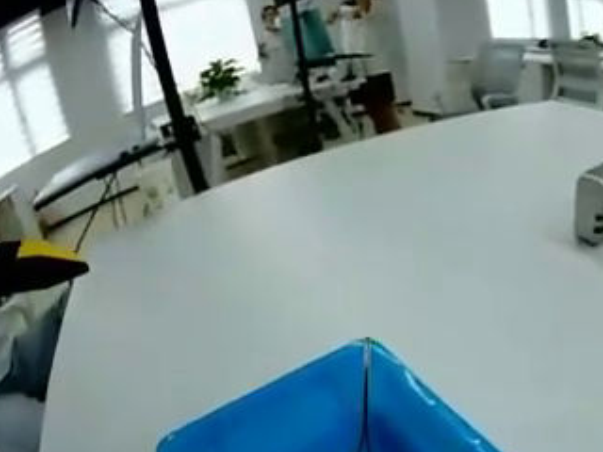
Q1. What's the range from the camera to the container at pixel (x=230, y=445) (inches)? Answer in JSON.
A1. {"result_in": 6.7}

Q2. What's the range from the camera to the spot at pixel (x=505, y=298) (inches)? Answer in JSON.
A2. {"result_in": 10.5}

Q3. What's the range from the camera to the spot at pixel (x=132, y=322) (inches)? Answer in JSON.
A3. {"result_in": 14.1}

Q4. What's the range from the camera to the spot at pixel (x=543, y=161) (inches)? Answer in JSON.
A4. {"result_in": 19.9}

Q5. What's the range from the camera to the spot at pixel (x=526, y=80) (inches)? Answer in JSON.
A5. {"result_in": 95.3}

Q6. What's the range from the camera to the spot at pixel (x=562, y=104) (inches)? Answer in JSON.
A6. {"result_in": 34.0}

